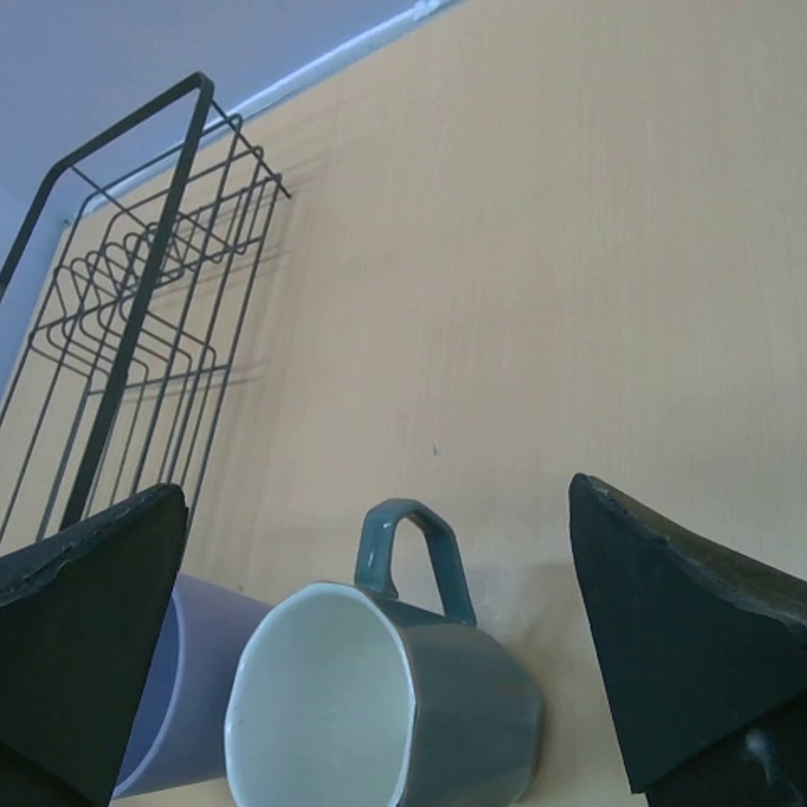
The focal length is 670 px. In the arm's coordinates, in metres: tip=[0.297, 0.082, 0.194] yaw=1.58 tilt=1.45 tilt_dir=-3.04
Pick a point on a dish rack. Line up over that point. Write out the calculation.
Dish rack: at (116, 394)
Where the gripper would land: (641, 631)
Offset right in the image ≈ -0.230 m
Offset up in the image ≈ 0.143 m
Image right, in the arm's axes = (cos(yaw), sin(yaw)) = (cos(1.58), sin(1.58)) = (-0.009, 1.000)
Image up, in the arm's axes = (-sin(yaw), cos(yaw)) = (-1.000, -0.009)
Move = offset right · image right + offset up · image up = -0.230 · (-0.009, 1.000) + 0.143 · (-1.000, -0.009) = (-0.141, -0.231) m
New position = tip + move = (0.297, 0.082) + (-0.141, -0.231) = (0.156, -0.149) m
Distance to move = √((-0.141)² + (-0.231)²) = 0.271 m
Lined up before the move (within 0.02 m)? 0.271 ≥ 0.02, so no
